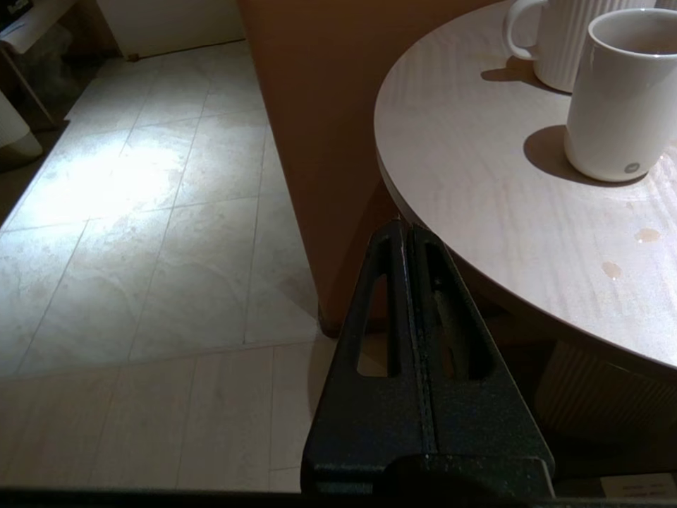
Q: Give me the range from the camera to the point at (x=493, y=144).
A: 42.0 centimetres.
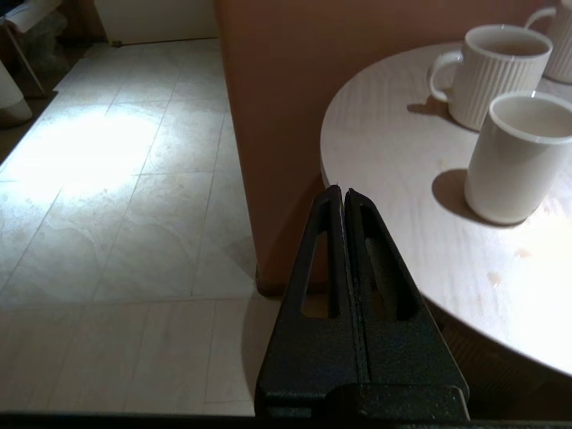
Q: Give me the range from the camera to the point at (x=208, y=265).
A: 129.4 centimetres.
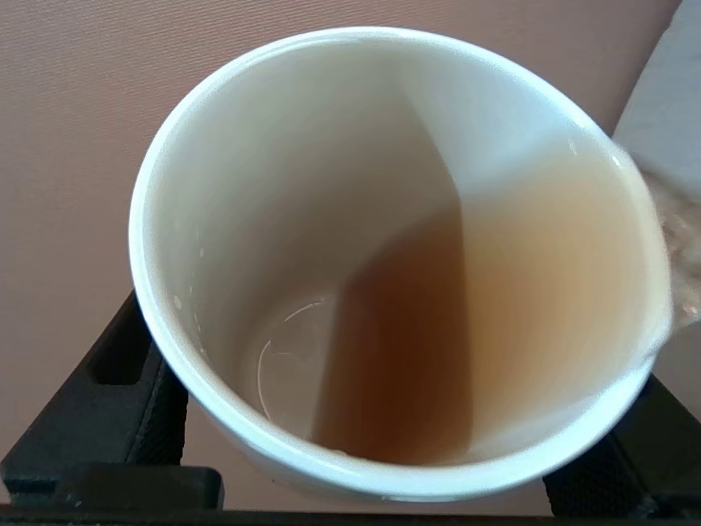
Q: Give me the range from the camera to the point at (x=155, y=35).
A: 26.2 centimetres.
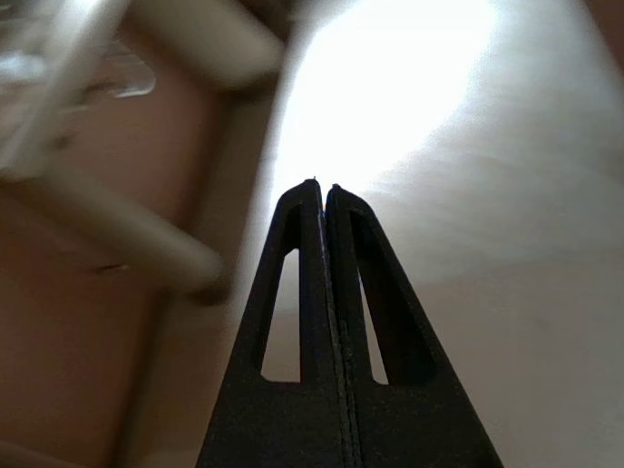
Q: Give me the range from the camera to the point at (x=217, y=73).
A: 215.0 centimetres.
